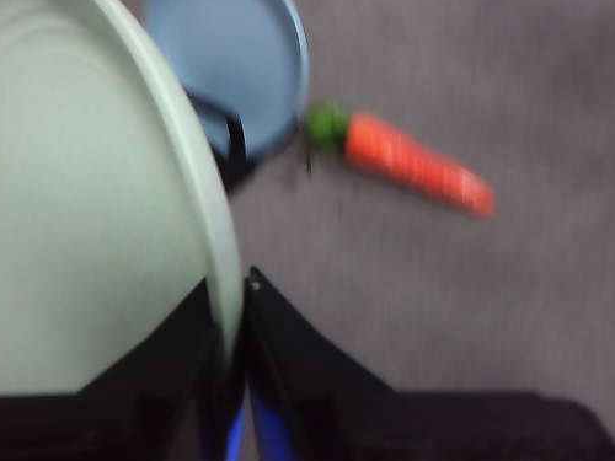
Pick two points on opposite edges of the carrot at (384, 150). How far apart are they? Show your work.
Physical size ≈ 18.5 cm
Edge pixels: (309, 113), (492, 204)
Size in pixels = √((492 − 309)² + (204 − 113)²) = 204 px
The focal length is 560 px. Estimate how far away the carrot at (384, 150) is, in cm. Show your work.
Depth = focal length × physical size ÷ size in pixels = 560 × 18.5 ÷ 204 = 50.8 cm
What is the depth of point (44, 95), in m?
0.175
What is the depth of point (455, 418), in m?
0.054
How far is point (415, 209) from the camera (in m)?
0.498
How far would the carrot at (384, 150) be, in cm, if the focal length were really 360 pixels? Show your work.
Depth = focal length × physical size ÷ size in pixels = 360 × 18.5 ÷ 204 = 32.6 cm
